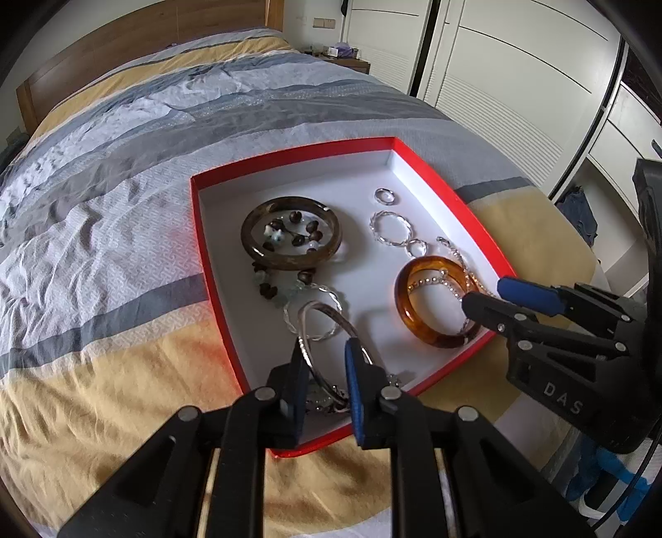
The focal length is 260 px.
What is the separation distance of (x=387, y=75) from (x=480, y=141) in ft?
4.16

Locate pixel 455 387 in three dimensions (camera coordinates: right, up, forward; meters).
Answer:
(0.085, -0.073, 0.144)

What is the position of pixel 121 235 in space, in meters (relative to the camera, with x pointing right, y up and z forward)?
(-0.199, 0.042, 0.183)

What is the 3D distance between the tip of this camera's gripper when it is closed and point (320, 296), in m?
0.05

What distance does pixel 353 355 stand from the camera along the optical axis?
102 millimetres

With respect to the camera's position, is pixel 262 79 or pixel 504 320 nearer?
pixel 504 320

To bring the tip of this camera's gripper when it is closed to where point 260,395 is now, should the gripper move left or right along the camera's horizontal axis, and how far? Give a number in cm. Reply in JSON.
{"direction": "left", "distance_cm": 2.2}

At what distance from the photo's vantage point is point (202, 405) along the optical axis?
0.12 meters

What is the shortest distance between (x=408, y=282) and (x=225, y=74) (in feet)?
2.61

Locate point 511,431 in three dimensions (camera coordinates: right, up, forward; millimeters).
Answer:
(132, -110, 123)

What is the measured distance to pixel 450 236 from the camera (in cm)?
21.6

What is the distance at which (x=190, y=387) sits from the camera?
0.13m

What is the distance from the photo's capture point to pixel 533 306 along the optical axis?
0.13m

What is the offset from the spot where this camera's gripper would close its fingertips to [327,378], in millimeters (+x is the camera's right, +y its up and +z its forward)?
(0, -26, 16)

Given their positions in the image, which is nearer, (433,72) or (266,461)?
(266,461)

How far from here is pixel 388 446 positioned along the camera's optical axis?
0.209 feet

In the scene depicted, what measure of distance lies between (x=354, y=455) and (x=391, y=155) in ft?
0.89

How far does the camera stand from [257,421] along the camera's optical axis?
0.06m

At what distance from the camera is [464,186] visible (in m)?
0.26

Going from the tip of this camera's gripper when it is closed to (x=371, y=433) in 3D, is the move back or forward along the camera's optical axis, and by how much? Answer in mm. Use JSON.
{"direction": "back", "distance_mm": 66}

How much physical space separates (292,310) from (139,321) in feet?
0.38

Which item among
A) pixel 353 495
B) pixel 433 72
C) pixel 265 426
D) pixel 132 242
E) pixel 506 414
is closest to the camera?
pixel 265 426

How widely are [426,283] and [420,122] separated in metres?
0.33

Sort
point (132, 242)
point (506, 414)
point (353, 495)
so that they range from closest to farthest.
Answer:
point (353, 495) → point (506, 414) → point (132, 242)

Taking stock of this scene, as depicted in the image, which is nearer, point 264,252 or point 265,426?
point 265,426

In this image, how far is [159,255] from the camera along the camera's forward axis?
0.17m
